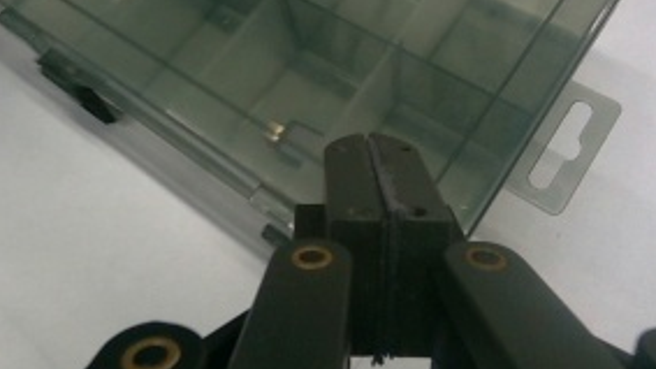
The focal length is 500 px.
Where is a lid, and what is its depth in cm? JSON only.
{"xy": [286, 10], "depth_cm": 18.7}
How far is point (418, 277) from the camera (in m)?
0.081
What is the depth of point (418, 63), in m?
0.162
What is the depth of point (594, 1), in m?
0.157
